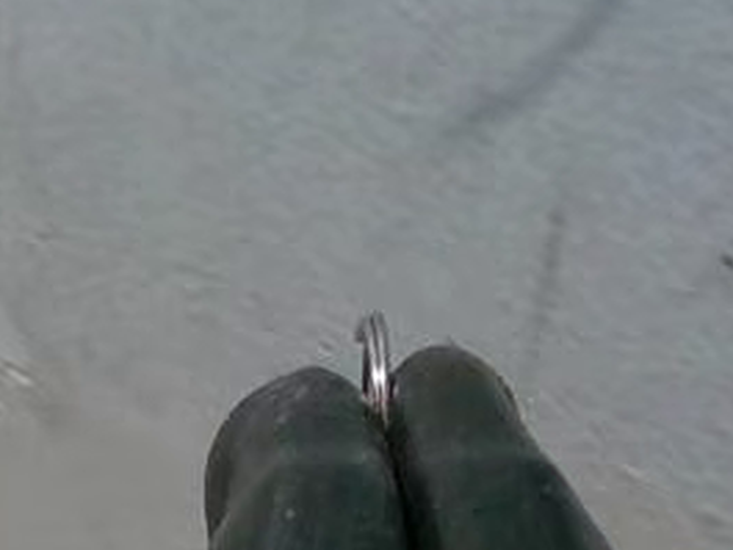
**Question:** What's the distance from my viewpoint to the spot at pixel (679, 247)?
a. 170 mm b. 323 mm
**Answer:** a

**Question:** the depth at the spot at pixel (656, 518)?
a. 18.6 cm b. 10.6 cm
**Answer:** a

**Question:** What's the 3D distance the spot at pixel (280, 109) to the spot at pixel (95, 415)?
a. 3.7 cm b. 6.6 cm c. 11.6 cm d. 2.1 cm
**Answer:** c

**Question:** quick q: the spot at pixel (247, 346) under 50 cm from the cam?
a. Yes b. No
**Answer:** a

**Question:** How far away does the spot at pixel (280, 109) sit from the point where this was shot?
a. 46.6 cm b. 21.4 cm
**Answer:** b

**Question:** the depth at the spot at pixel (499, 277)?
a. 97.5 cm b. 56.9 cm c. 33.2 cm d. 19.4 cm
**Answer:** d

